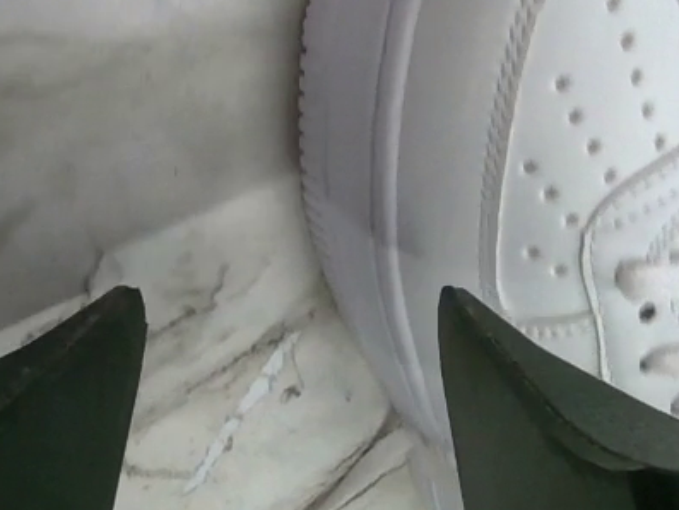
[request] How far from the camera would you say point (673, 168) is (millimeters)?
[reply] Its depth is about 149 mm.
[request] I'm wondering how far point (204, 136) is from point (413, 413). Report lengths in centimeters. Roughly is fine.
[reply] Close to 10 cm.
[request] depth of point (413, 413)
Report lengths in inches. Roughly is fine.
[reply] About 8 in from the camera.
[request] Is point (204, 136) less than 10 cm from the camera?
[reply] No
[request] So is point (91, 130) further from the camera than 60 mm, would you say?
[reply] Yes
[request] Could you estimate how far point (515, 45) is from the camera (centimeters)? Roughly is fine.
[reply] Estimated at 13 cm.
